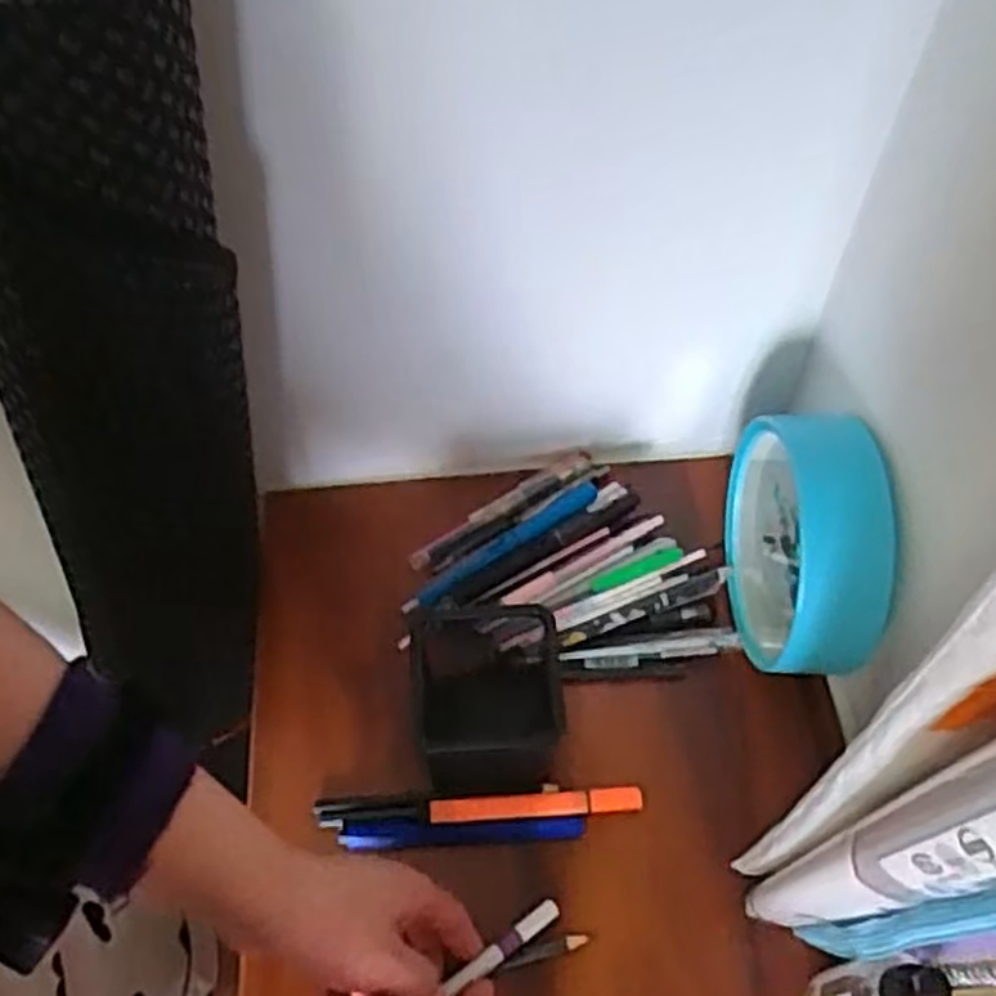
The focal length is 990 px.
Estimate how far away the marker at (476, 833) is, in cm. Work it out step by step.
Edge pixels: (336, 836), (584, 833)
Physical size parallel to the image plane ≈ 14.4 cm
Size in the image = √((584 - 336)² + (836 - 833)²) = 248 px
Depth = focal length · physical size / size in the image = 990 · 14.4 / 248 = 57.5 cm
